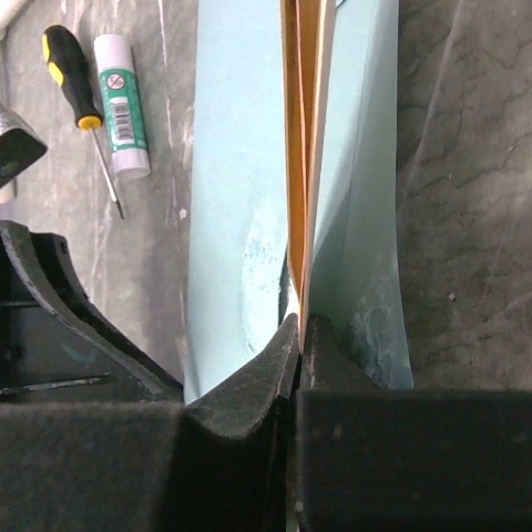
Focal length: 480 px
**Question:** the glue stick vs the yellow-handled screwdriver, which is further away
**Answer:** yellow-handled screwdriver

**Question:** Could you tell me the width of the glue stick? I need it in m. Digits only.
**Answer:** 0.020

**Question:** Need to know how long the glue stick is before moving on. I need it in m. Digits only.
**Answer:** 0.084

